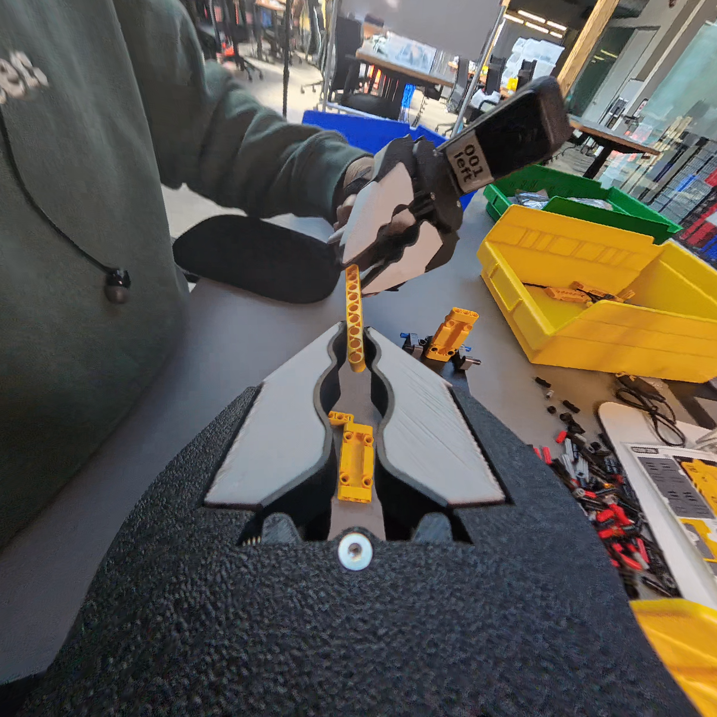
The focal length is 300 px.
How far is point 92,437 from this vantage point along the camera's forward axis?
187 millimetres

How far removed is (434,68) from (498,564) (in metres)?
3.355

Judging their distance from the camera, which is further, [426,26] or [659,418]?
[426,26]

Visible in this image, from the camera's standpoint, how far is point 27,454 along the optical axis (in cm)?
15.5

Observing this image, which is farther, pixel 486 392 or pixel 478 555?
pixel 486 392

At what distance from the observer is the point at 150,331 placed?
0.228 metres

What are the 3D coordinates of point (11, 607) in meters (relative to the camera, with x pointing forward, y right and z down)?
(0.142, -0.164, 0.117)

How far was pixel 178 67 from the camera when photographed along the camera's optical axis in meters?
0.266

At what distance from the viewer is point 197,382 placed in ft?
0.790

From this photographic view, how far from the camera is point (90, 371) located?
183mm

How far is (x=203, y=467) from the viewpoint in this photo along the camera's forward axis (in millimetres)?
70

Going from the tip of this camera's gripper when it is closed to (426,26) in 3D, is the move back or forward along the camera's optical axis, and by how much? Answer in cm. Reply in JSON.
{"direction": "forward", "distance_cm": 161.2}

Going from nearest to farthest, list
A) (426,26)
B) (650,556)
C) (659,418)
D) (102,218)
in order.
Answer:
(102,218)
(650,556)
(659,418)
(426,26)

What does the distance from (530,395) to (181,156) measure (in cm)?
43.9

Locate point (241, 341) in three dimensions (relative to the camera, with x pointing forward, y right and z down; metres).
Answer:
(0.278, -0.109, -0.015)

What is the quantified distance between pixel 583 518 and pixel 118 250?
0.891ft

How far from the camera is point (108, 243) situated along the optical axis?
0.195 m

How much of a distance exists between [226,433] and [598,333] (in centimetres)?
36.2

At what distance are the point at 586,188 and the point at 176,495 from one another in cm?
92.4

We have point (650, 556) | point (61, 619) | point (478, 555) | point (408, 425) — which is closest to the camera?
point (478, 555)

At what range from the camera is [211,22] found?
111.85 inches

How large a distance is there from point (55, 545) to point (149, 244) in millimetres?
200

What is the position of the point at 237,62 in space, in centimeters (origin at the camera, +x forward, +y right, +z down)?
(388.2, -156.4, -381.4)

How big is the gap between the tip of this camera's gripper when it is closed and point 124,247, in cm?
18.1

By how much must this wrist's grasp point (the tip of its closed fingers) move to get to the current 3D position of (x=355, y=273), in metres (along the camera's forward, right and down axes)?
(0.017, -0.002, -0.034)

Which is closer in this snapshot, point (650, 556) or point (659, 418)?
point (650, 556)

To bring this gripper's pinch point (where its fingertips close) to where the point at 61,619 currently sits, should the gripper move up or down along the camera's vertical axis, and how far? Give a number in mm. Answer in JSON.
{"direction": "down", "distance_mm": 138}
